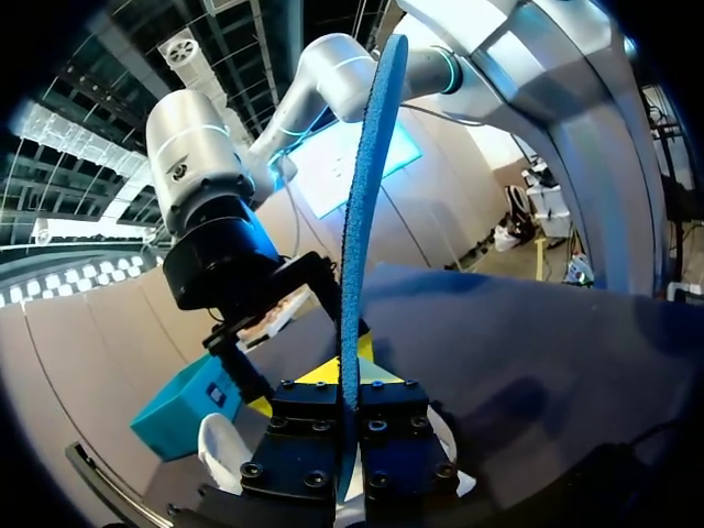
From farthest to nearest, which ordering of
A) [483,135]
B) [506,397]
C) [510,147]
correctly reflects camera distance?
[483,135], [510,147], [506,397]

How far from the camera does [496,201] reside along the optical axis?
2402mm

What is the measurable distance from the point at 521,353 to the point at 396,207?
2051 mm

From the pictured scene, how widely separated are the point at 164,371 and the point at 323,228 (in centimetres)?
233.3

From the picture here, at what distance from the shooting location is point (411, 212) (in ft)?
7.049

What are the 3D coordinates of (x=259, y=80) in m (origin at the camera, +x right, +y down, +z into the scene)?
(-2.075, -4.292, 3.682)

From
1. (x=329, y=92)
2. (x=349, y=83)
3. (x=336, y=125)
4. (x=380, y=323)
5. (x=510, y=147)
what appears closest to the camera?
(x=349, y=83)

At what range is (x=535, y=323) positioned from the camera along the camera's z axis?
21.9cm

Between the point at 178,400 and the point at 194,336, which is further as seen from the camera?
the point at 194,336

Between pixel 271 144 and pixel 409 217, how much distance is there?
71.35 inches

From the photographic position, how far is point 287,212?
211.5 centimetres

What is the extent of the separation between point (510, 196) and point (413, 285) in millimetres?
2506

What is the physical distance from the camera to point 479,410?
175 millimetres

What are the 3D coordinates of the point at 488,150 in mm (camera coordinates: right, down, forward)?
(1718, -1479, 2231)

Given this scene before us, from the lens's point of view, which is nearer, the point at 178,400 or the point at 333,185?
the point at 178,400

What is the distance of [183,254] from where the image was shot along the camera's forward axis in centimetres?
10.4

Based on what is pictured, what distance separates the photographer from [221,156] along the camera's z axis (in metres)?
0.164

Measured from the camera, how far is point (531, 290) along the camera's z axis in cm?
27.2

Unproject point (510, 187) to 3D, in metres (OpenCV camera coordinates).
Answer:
(1.902, -0.971, 2.152)

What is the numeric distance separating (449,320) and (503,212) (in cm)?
285.4

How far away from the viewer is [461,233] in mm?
2300

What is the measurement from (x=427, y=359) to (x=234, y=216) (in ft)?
0.991
